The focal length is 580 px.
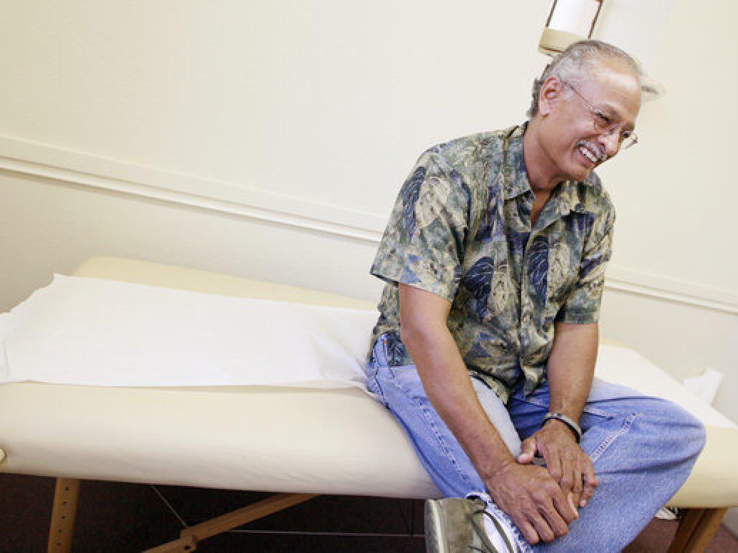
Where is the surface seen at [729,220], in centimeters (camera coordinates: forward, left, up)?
(243, -154, 24)

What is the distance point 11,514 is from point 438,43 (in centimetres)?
182

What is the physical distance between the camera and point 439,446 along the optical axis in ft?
3.96

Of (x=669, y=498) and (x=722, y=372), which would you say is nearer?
(x=669, y=498)

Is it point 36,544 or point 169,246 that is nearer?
point 36,544

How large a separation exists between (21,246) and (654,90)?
2156 mm

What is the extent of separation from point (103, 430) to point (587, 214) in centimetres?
118

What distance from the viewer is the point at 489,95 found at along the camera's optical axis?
1993mm

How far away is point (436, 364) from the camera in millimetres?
1173

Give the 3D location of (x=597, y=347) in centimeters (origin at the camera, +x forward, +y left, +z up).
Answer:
(141, -56, -17)

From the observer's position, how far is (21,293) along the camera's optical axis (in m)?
1.89

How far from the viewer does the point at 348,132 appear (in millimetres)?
1939

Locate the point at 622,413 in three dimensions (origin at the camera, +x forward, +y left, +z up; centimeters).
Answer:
(132, -59, -32)

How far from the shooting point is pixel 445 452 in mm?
1195

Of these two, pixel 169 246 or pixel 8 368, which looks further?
pixel 169 246

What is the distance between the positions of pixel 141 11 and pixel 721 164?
7.30ft

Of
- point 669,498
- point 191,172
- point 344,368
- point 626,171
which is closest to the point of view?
point 669,498

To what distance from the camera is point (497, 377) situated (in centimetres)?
138

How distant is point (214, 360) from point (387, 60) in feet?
3.65

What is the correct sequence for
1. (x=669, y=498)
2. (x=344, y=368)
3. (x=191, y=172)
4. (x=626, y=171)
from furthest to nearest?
1. (x=626, y=171)
2. (x=191, y=172)
3. (x=344, y=368)
4. (x=669, y=498)

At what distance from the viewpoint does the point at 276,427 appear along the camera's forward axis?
1.23 meters

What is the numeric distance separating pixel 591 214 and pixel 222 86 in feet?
3.82

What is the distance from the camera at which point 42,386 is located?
119 cm
